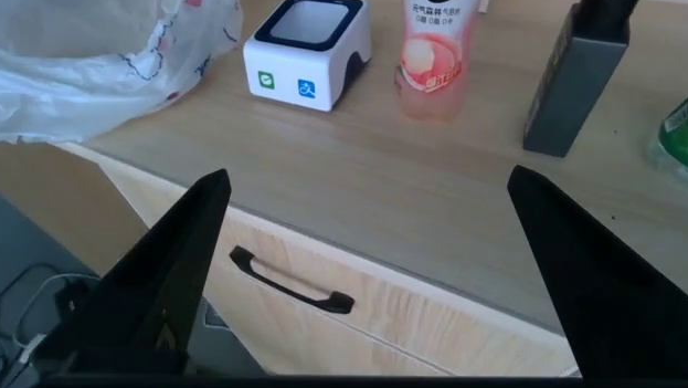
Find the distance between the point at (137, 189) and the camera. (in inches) 14.4 in from the camera.
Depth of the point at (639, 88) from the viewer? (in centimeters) Roughly 36.2 cm from the viewpoint.
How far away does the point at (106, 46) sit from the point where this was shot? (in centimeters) That's 46.5 cm.
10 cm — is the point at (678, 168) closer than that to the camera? nope
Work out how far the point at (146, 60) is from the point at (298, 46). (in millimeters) roughly 145 mm
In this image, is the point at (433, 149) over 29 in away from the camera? nope
